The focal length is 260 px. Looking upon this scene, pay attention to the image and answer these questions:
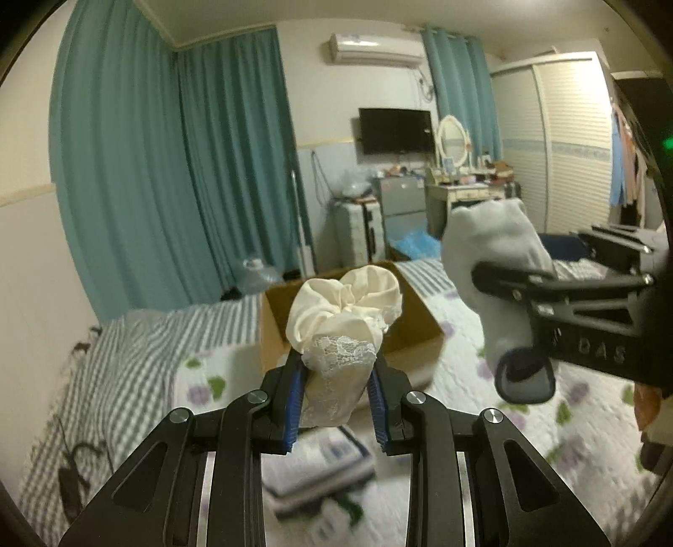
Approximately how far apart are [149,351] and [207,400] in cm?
19.0

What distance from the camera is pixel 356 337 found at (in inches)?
3.97

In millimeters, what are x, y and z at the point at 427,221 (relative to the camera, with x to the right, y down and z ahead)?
(779, -513, 2025)

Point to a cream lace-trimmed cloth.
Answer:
(343, 311)

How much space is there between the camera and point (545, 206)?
1847 millimetres

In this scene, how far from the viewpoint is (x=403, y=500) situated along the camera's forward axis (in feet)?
0.61

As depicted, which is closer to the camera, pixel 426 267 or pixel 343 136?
pixel 426 267

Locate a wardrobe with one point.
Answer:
[568, 139]

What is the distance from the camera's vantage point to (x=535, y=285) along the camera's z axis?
0.09 metres

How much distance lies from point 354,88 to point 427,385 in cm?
235.4

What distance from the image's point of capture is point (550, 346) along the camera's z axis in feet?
0.23

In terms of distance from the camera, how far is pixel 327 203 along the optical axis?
217.2 centimetres

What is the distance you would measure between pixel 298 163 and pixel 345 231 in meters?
0.72

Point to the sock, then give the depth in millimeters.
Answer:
[485,235], 131 millimeters

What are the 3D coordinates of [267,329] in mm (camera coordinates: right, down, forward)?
(-93, 66, 352)

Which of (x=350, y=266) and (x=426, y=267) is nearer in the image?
(x=426, y=267)

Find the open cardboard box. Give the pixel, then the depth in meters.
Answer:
(421, 332), 0.344 meters

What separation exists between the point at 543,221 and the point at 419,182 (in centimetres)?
143.0

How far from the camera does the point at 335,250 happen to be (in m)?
2.35

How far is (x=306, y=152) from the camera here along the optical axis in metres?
1.98

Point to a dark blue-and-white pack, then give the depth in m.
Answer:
(320, 467), 0.202 m

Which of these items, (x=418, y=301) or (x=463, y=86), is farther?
(x=463, y=86)
